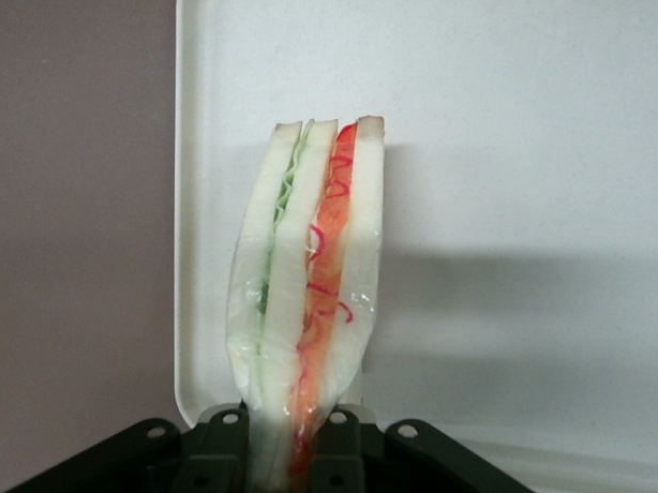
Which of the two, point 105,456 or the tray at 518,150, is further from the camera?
The tray at 518,150.
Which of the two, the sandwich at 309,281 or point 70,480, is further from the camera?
The sandwich at 309,281.
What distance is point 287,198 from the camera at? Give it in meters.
The camera is 0.149 m from point 287,198.
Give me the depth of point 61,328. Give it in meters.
Estimated at 0.251 m.
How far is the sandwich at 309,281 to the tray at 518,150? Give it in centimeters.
That's roughly 13.3 cm.
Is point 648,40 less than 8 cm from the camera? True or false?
false
